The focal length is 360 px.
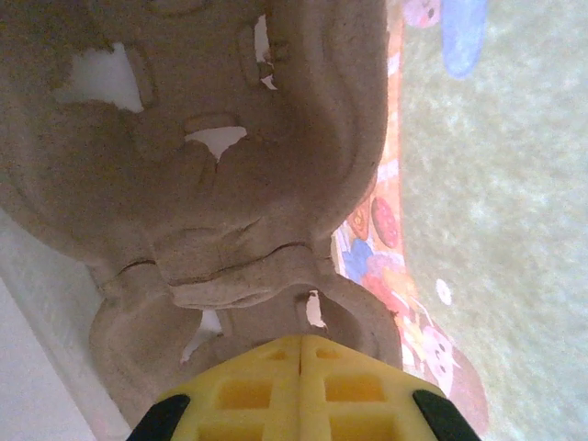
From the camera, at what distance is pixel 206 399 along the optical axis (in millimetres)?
62

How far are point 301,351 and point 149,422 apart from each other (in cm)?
3.4

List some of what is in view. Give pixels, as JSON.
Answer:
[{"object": "cup carrier", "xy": [229, 137]}, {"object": "cardboard carrier", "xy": [210, 164]}]

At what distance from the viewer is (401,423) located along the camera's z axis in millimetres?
56

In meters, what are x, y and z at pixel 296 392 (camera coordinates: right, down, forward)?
(0.000, 0.031, 0.064)

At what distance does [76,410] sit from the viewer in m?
0.169

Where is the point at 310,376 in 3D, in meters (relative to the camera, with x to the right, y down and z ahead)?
(0.003, 0.030, 0.069)

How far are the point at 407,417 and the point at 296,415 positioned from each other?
1.7 cm

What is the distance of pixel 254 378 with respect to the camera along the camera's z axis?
0.071 meters

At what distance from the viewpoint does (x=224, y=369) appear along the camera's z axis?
2.86 inches

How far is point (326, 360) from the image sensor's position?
76mm

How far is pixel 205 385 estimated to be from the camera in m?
0.067

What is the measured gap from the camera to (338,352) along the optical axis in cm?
8.0
